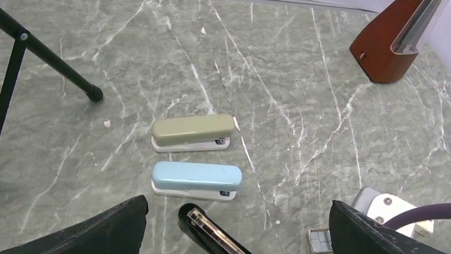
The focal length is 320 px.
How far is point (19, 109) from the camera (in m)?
0.381
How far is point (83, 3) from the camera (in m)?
0.492
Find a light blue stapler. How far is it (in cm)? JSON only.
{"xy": [206, 181], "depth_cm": 36.6}
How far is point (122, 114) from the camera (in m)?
0.422
